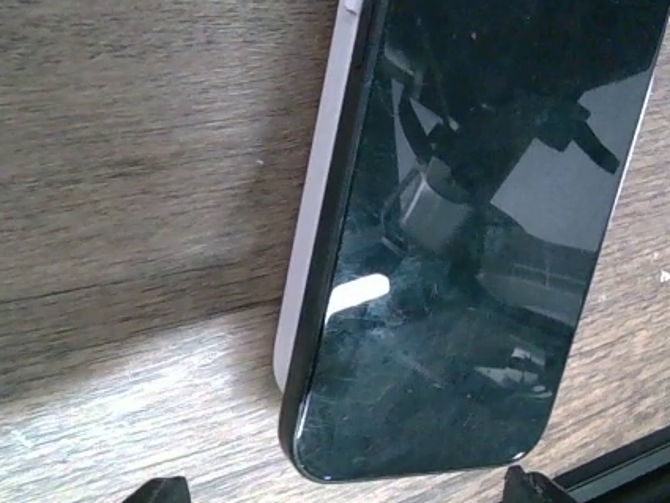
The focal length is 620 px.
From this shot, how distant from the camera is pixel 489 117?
119 millimetres

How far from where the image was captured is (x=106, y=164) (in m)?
0.112

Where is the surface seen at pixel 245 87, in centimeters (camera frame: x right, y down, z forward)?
(-1.7, -3.1, 11.8)

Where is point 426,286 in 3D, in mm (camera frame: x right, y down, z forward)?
(18, 7, 122)

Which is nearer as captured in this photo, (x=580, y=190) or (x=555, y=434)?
(x=580, y=190)

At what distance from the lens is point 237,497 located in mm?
141

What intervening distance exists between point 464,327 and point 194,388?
5.8 centimetres

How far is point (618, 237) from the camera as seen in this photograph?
16.9 centimetres

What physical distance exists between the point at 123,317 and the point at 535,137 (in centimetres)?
8.9

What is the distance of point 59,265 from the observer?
0.370ft

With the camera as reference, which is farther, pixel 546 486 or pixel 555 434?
pixel 555 434

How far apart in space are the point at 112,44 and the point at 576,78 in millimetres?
89

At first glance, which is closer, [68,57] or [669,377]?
[68,57]

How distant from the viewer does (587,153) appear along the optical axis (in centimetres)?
13.2

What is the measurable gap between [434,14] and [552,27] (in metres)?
0.027

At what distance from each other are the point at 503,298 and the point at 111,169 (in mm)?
83

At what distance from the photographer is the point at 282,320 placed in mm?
129

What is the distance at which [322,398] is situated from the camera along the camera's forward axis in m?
0.117

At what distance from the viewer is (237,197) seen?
12.3 centimetres

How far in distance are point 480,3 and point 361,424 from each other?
82mm

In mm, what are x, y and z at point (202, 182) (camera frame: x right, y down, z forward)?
(-25, -13, 120)

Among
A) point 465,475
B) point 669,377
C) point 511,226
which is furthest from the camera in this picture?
point 669,377

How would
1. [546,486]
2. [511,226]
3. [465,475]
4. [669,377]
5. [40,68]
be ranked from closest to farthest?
[546,486]
[40,68]
[511,226]
[465,475]
[669,377]
